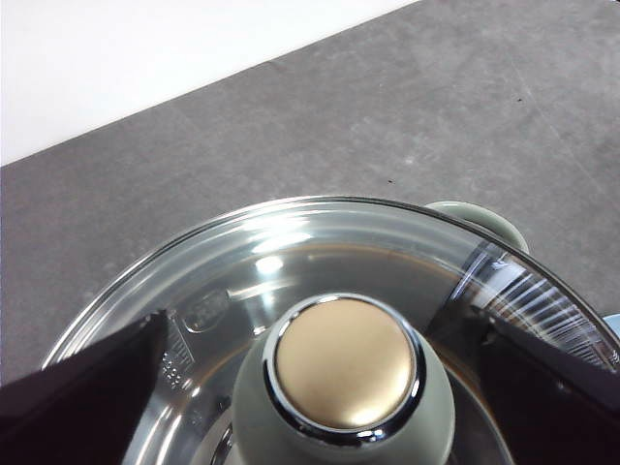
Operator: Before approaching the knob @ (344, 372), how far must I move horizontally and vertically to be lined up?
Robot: Right 0.8 centimetres, down 0.8 centimetres.
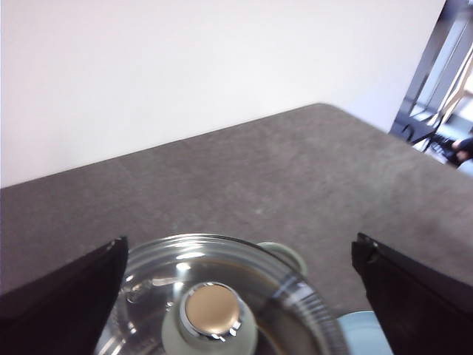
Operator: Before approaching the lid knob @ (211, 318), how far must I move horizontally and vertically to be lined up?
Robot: Left 2.2 centimetres, down 10.6 centimetres.
